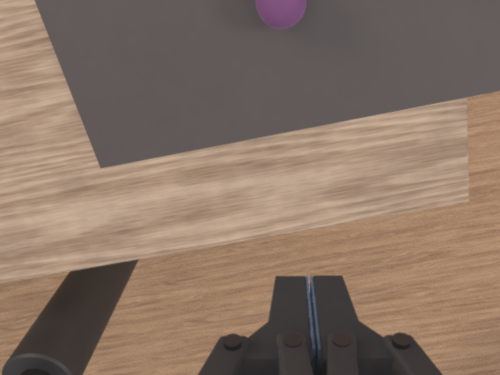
Describe the move, relative to the hand, that would put the fingertips at the ball. Round it. Say it as you would aloud.
Answer: zero inches to the left, two inches up, twelve inches forward
Move the end effector until it points at the point at (345, 70) — how far in each direction, sideways and vertical? Round it. Say it as you would aloud.
Answer: two inches to the right, zero inches up
From the fingertips, how would one move along the gripper's axes to arrive at the point at (18, 51)? Round it. Say it as you would aloud.
Answer: ten inches to the left, one inch up, thirteen inches forward
the move, not forward, that aims the claw at the point at (91, 49)? Round it. Say it as you would aloud.
Answer: seven inches to the left, one inch up
Along the gripper's forward direction, how far do the fingertips have left to the point at (91, 49)? Round it. Say it as you would aloud.
Answer: thirteen inches
